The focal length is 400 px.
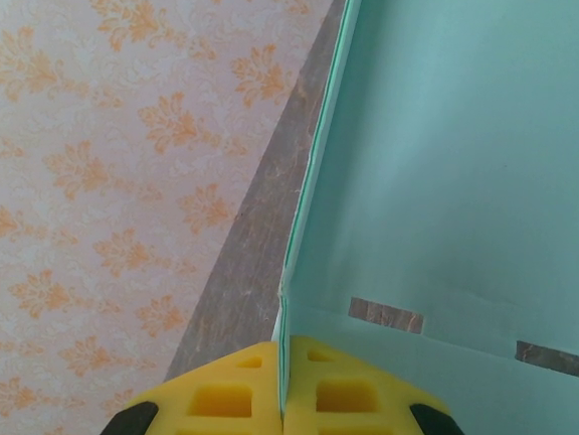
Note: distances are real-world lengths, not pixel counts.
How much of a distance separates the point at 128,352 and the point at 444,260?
445 mm

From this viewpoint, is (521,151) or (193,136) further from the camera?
(193,136)

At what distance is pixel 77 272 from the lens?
1.306 feet

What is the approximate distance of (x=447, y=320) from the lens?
0.352 ft

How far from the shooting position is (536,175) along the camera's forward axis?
109 millimetres

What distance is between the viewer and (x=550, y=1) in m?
0.114

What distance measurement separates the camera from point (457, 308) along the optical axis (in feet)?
0.354

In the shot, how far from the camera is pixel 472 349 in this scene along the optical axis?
106 mm

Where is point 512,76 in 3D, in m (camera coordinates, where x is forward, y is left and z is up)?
(0.113, -0.063, 0.040)

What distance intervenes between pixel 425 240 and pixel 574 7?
7.8cm

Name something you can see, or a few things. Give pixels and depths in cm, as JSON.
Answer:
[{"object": "paper box", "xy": [463, 153], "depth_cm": 11.2}]

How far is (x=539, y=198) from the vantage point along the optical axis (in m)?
0.108

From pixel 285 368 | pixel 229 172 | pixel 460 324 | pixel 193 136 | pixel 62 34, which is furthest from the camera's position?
pixel 229 172

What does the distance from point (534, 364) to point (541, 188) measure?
0.046 meters

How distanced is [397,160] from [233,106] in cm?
29.1

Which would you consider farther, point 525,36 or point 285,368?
point 525,36

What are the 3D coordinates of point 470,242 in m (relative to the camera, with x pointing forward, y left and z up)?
(0.110, -0.050, -0.007)

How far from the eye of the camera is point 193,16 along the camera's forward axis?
33.3cm
